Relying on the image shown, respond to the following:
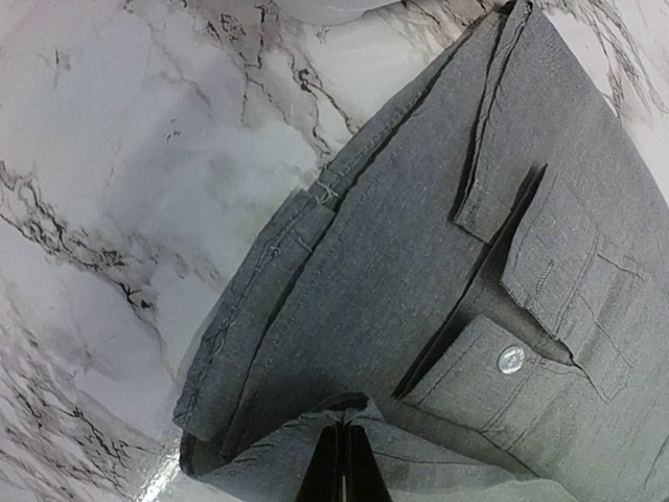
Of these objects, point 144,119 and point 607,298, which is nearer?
point 144,119

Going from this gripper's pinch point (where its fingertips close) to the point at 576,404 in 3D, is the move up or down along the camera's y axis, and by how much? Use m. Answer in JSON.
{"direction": "down", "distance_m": 0.026}

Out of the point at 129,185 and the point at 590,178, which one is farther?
the point at 590,178

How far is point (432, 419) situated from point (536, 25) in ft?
0.62

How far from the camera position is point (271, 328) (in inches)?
4.85

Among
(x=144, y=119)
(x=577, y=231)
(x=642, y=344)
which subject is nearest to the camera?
(x=144, y=119)

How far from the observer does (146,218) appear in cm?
11.3

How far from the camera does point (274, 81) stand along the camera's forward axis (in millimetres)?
115

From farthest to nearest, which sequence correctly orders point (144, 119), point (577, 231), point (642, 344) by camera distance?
point (642, 344), point (577, 231), point (144, 119)

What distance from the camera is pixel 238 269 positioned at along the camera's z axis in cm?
12.1

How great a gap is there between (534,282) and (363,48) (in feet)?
0.38

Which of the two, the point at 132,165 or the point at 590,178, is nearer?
the point at 132,165

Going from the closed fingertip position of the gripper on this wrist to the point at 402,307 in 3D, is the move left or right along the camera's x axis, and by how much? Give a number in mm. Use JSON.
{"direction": "right", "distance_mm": 23}

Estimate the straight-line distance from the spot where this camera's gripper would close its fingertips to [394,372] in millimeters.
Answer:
47

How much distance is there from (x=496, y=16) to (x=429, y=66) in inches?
1.91

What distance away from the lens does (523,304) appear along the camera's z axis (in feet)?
0.42

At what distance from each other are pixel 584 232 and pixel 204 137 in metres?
0.17

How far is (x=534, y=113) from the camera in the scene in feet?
0.43

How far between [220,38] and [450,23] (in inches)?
3.73

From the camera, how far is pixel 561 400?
14.8 cm

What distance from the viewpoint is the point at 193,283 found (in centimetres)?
11.9

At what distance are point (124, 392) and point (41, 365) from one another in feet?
0.14

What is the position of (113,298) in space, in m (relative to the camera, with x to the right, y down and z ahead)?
(-0.086, 0.015, 0.114)

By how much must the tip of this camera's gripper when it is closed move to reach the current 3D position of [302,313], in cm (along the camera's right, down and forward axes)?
(-1.5, -3.3, 3.2)

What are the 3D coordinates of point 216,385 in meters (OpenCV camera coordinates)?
(-0.047, 0.048, 0.122)

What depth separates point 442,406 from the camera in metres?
0.14

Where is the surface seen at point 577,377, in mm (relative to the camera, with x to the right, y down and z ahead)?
(122, 61, 147)
